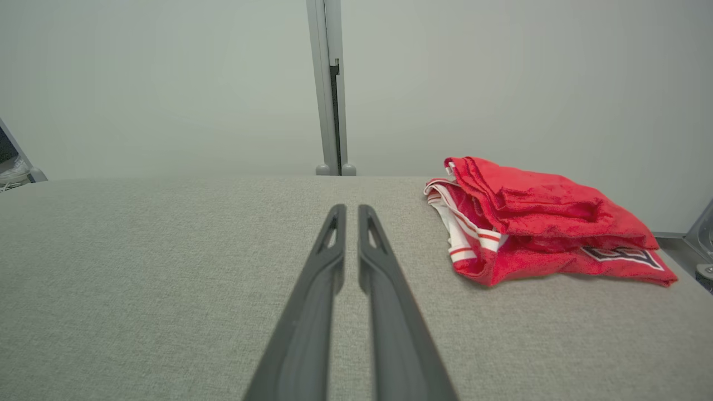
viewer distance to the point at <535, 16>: 51.0 centimetres
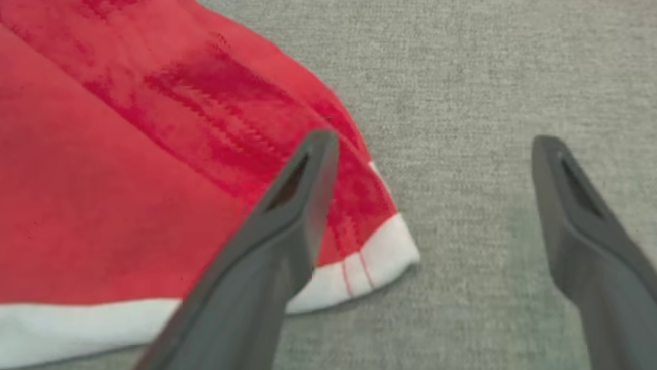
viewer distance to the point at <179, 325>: 7.3 centimetres
